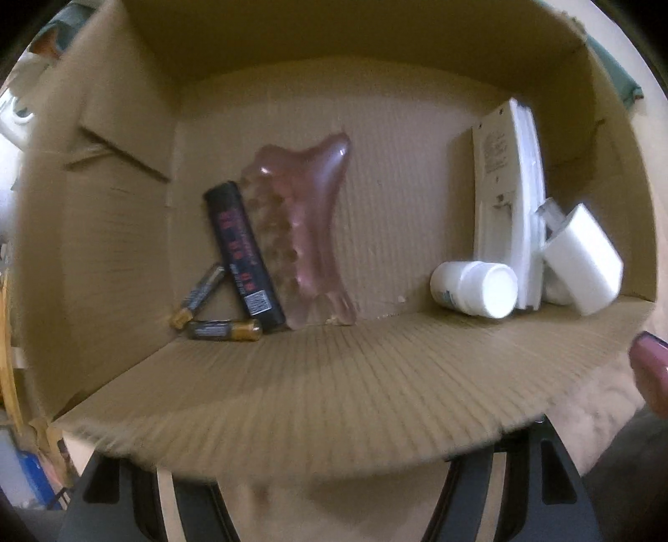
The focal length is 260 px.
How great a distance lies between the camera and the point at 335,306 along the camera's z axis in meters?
0.129

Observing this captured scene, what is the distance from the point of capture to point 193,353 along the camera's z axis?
0.338 feet

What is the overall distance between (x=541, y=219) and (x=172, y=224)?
200 millimetres

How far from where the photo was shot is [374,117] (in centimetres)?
12.9

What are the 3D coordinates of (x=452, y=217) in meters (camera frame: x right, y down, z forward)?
(0.071, -0.039, 0.135)

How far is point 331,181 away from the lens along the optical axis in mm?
128

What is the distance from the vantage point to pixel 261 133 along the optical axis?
0.411 ft

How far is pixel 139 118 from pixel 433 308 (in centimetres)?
19.8

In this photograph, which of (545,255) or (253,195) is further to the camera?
(253,195)

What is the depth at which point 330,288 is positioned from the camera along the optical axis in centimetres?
12.9

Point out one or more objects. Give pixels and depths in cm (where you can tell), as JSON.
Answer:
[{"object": "black lighter", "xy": [244, 254], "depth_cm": 12.2}, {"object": "white bottle", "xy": [476, 288], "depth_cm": 9.3}, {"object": "white remote", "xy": [509, 200], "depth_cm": 10.3}, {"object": "white charger", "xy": [585, 259]}, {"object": "cardboard box", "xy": [334, 375], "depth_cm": 7.6}]

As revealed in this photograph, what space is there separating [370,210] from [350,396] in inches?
3.87

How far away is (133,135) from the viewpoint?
0.290 ft

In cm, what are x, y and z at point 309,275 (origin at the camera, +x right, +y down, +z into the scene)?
(-1.1, -0.4, 12.8)

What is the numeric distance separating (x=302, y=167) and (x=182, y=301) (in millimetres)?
97

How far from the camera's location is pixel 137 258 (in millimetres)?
103

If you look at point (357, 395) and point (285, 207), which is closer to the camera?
point (357, 395)

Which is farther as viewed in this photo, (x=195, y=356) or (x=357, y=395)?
(x=195, y=356)
